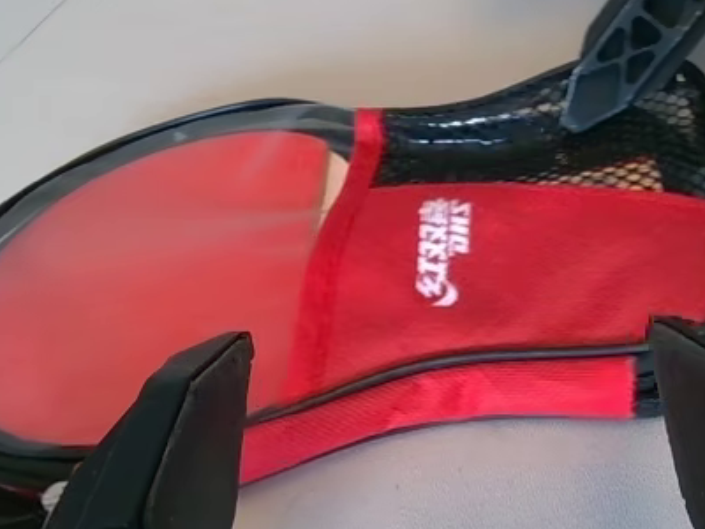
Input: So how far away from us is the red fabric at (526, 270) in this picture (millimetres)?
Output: I'd say 188 millimetres.
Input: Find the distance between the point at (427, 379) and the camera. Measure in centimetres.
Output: 17.8 centimetres, roughly.
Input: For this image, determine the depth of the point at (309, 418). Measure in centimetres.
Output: 17.8 centimetres from the camera.
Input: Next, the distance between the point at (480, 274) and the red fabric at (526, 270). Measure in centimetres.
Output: The distance is about 1.2 centimetres.
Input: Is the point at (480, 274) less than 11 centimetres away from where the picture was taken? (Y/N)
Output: N
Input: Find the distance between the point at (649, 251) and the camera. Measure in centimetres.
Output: The depth is 18.4 centimetres.
